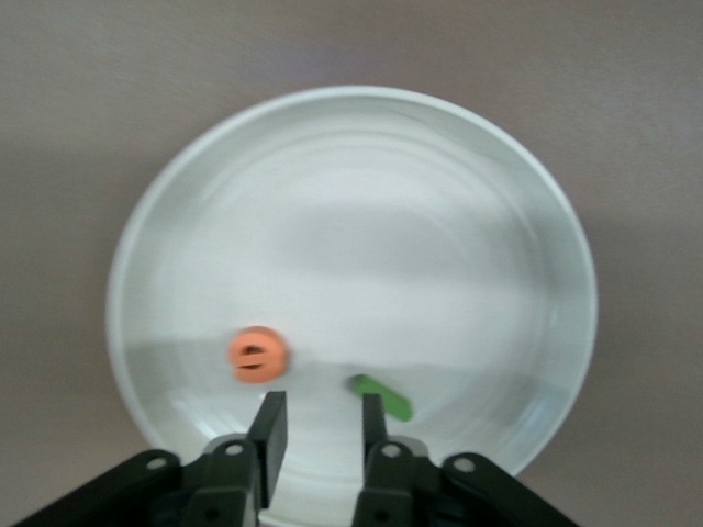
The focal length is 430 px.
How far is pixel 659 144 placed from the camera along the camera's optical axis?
7.16 inches

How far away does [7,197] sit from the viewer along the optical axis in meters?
0.18

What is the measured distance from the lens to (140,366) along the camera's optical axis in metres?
0.18

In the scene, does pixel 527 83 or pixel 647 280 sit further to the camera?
pixel 647 280

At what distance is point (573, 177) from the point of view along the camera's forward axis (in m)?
0.18

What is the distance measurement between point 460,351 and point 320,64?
0.14m

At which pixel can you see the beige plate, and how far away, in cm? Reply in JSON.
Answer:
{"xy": [352, 165], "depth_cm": 17.4}

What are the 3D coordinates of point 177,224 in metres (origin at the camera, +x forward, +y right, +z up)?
(0.168, -0.070, 0.016)

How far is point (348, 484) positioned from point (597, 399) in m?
0.13

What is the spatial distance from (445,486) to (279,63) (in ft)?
0.52

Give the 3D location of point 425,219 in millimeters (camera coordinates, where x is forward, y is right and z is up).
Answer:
(182, 30, 20)

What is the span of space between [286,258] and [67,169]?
9.8cm

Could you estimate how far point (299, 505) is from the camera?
20.3cm

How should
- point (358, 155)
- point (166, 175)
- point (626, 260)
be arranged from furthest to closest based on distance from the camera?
point (626, 260) > point (358, 155) > point (166, 175)

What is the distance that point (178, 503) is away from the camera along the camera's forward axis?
103 millimetres

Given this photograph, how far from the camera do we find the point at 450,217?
0.18 m

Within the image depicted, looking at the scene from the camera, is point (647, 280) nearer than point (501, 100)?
No

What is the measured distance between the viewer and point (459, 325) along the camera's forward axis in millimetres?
195
